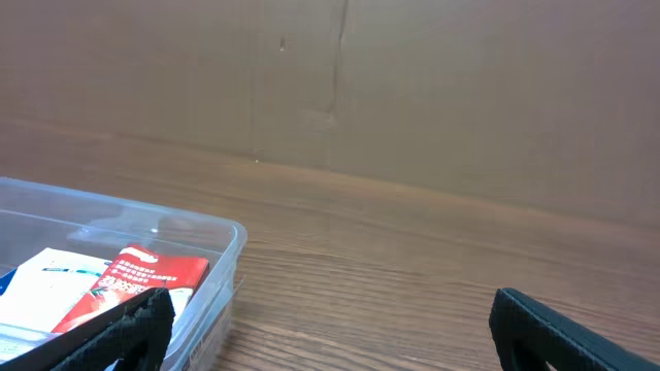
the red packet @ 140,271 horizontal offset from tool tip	Left 14.4 cm
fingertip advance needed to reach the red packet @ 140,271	13.2 cm
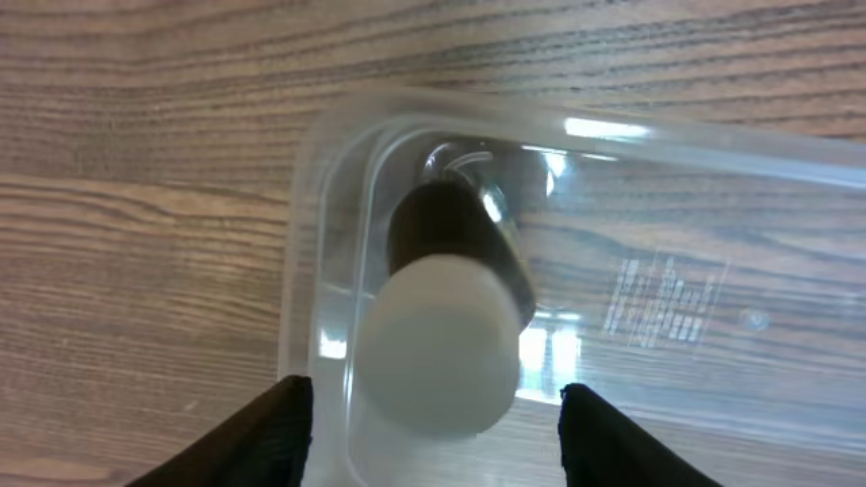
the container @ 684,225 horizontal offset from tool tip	Right 10.0 cm
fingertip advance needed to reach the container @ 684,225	9.0 cm
